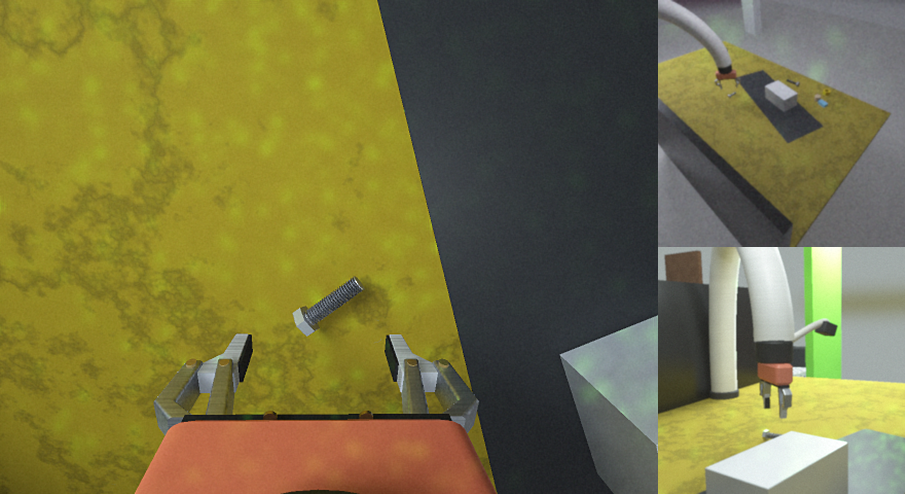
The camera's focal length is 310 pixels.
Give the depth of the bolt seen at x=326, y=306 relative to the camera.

0.210 m.

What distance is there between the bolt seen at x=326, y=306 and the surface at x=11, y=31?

0.229 m.

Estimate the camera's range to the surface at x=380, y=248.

0.212 m.

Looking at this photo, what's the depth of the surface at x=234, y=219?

0.202 m.

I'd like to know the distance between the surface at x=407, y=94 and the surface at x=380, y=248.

0.095 m.

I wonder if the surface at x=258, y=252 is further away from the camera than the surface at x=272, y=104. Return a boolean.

True

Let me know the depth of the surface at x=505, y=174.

0.195 m.

